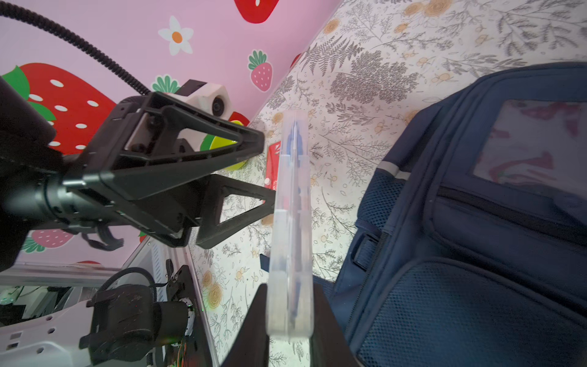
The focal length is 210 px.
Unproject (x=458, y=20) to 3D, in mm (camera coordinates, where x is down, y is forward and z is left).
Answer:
(-223, 310, -254)

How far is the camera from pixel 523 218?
14.8 cm

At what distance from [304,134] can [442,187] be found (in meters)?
0.14

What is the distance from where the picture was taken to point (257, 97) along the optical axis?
1.865 ft

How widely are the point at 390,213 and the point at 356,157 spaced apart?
0.14 m

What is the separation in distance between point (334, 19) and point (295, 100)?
21.3 centimetres

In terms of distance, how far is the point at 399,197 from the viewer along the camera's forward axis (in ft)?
0.66

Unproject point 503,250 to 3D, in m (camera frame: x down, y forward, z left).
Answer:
(0.046, 0.141, -0.147)

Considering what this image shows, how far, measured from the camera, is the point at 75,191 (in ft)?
0.36

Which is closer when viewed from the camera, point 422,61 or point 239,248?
point 422,61

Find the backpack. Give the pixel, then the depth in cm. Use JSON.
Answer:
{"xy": [476, 254], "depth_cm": 14.6}

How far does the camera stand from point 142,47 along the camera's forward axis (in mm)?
396

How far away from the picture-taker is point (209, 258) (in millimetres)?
428

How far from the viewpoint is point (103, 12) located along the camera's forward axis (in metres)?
0.35

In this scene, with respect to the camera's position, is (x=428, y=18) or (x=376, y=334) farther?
(x=428, y=18)

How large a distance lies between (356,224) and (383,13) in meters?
0.41

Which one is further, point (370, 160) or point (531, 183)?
point (370, 160)

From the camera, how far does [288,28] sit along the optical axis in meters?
0.52
